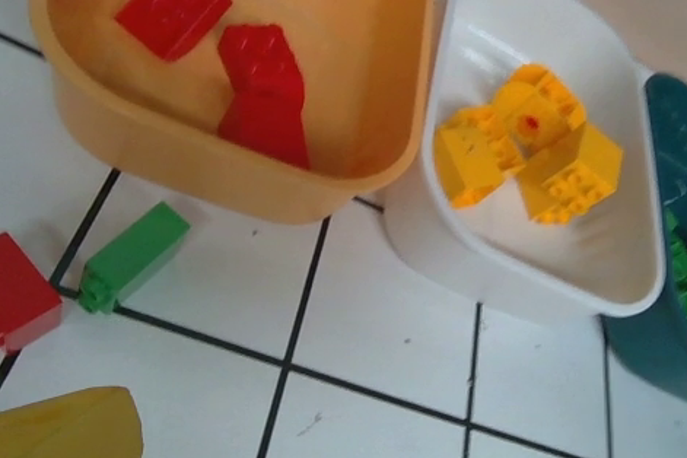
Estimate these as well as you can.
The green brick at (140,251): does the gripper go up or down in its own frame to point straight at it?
To aim directly at the green brick at (140,251), the end effector must shift, in its own frame, down.
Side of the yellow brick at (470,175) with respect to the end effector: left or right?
I'm going with right.
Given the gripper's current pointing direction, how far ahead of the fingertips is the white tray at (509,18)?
Approx. 377 millimeters.
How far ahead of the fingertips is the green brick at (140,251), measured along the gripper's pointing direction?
About 117 millimeters, forward only.
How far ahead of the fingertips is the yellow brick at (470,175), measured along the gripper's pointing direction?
229 millimeters forward.
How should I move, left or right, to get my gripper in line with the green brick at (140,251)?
I'm going with left.
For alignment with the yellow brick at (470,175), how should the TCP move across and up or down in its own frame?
To line the gripper up with the yellow brick at (470,175) in its own frame, it should move 29 millimeters to the right and 56 millimeters down.
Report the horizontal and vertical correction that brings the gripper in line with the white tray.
You'd go 67 millimeters to the right and 8 millimeters up.
